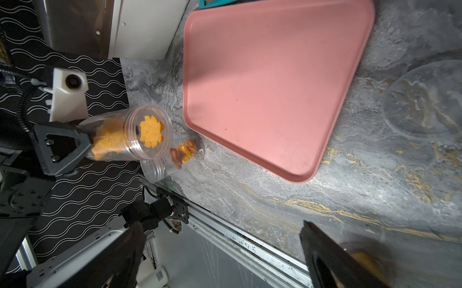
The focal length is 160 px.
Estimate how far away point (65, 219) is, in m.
0.602
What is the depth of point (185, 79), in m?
0.369
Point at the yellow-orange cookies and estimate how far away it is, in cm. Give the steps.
Pixel: (151, 130)
Edge pixels: (152, 116), (152, 147)
Apparent span = 147 - 116 = 31 px
True span ≈ 3.8 cm
Depth = focal length · true span / apparent span = 160 · 3.8 / 31 = 19.6 cm
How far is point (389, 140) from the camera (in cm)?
17.0
